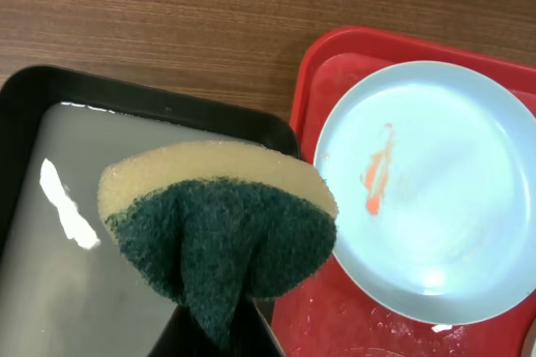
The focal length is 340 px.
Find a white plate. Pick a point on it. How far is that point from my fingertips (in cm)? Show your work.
Where the fingertips would meet: at (215, 304), depth ≈ 9.5 cm
White plate: at (433, 150), depth ≈ 25.8 cm
Forward = object depth - fingertip depth = 25.8 - 9.5 = 16.3 cm
Right of the fingertips ≈ 16.7 cm
Down from the fingertips ≈ -6.1 cm
Straight-line distance = sqrt(forward^2 + right^2 + down^2) = sqrt(16.3^2 + 16.7^2 + (-6.1)^2) = 24.1 cm
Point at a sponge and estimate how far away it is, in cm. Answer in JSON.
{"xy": [219, 209], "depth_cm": 7.0}
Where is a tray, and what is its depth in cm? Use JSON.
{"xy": [338, 331], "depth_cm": 23.5}
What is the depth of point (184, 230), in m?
0.073
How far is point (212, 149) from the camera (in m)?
0.077
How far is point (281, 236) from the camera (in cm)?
7.6
